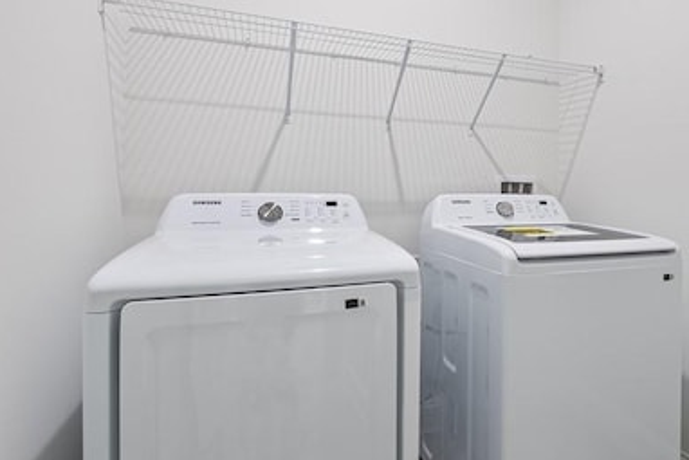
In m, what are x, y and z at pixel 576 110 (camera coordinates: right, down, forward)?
(1.26, -0.64, 2.04)

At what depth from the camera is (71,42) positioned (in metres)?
1.31

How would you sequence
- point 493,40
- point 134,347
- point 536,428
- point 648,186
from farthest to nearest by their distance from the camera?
point 493,40 > point 648,186 > point 536,428 > point 134,347

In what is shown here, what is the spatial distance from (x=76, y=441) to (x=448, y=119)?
185 centimetres

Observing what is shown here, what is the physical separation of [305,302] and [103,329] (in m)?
0.38

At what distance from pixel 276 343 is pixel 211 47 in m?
1.39

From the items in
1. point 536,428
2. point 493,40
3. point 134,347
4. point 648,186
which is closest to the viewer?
point 134,347

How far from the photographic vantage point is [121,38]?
5.83 ft

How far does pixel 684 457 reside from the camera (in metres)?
1.52

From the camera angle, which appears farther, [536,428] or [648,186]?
[648,186]

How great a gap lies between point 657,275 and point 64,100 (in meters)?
1.77

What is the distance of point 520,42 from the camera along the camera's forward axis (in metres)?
2.09

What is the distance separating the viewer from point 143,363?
3.16 ft

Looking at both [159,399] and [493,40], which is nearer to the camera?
[159,399]

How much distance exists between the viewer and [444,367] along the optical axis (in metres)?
1.55

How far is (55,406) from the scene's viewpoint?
1.32m

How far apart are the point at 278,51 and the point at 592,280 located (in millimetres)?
1557

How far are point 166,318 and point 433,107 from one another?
157 cm

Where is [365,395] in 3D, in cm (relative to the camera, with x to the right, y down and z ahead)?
(6, 38, 103)

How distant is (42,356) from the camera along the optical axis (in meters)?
1.21

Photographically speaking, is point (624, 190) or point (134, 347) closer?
point (134, 347)

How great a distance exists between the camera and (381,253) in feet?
3.74

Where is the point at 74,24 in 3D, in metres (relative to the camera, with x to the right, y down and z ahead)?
(-0.73, -0.59, 1.33)
